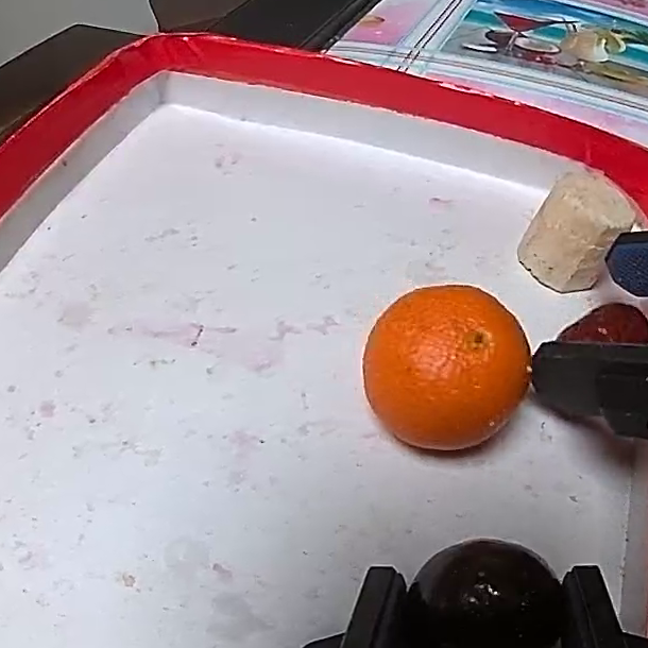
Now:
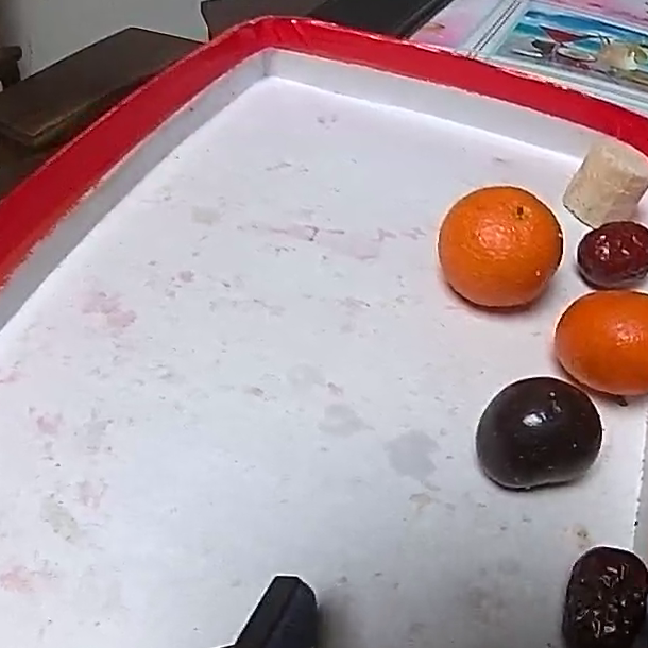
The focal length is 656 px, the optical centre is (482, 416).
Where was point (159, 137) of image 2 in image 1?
[25, 208]
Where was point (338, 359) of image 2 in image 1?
[226, 527]
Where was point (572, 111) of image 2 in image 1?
[530, 132]
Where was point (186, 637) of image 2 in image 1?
out of view
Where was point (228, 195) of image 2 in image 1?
[101, 282]
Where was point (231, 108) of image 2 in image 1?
[116, 153]
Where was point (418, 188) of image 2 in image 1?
[332, 253]
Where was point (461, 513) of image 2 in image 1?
out of view
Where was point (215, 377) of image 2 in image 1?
[81, 559]
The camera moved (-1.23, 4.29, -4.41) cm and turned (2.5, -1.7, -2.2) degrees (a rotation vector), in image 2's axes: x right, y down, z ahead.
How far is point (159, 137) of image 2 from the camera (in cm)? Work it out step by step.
In image 1: (25, 208)
Lens distortion: too large to triangulate
Depth ≈ 21.1 cm
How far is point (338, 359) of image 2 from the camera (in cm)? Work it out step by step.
In image 1: (226, 527)
Lens distortion: too large to triangulate
Depth ≈ 17.5 cm
